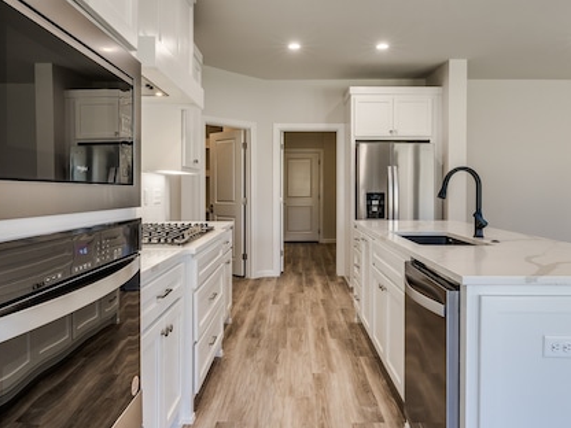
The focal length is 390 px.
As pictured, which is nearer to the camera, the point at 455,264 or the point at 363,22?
the point at 455,264

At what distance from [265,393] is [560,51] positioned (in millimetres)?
4339

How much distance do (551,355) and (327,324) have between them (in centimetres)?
221

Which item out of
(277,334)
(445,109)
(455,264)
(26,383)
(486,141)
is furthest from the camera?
(486,141)

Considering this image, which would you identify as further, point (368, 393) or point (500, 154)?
point (500, 154)

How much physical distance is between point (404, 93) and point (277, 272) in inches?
107

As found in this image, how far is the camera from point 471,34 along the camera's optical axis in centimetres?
348

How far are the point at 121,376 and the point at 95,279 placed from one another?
342 millimetres

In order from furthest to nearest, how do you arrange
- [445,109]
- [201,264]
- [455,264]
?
[445,109], [201,264], [455,264]

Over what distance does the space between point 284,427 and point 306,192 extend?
6.73 m

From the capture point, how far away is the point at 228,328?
10.7ft

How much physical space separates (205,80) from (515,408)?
169 inches

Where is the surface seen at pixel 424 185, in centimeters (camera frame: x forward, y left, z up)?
(418, -153, 31)

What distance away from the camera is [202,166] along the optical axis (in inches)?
140

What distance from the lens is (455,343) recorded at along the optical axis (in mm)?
1306

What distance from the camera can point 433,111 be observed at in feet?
14.1

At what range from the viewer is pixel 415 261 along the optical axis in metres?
1.73

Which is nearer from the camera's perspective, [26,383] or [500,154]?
[26,383]

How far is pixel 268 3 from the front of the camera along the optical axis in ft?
9.49

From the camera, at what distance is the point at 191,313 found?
1919mm

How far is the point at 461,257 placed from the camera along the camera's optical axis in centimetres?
158

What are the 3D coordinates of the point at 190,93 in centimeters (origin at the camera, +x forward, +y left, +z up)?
(210, 52, 66)

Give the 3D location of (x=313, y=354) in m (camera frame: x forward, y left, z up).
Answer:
(2.74, -0.20, -0.98)
